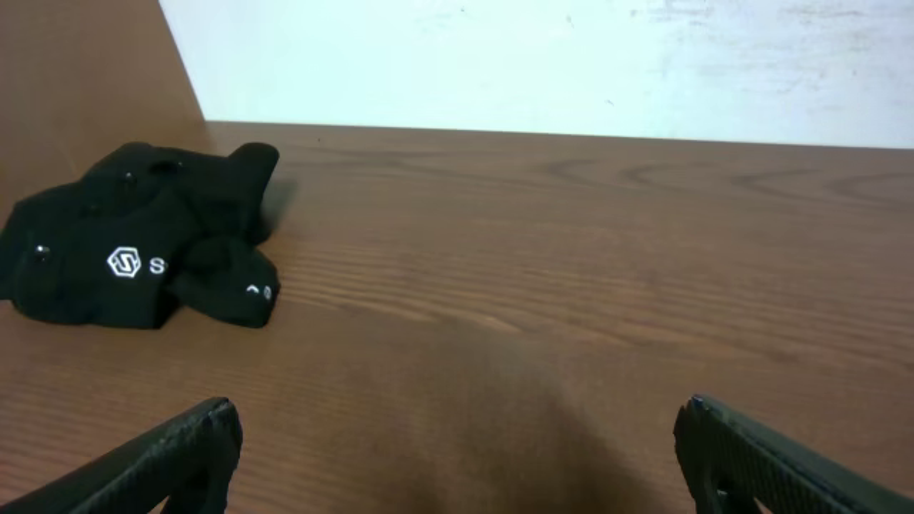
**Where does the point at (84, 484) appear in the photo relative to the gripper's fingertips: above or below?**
Below.

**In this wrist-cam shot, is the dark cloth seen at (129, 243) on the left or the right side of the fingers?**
Left.

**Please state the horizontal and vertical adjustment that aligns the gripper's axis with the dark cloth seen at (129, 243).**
0.247 m left, then 0.069 m down.

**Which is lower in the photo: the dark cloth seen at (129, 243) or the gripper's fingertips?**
The gripper's fingertips.

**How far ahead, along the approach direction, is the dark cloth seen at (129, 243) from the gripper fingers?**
0.241 m.

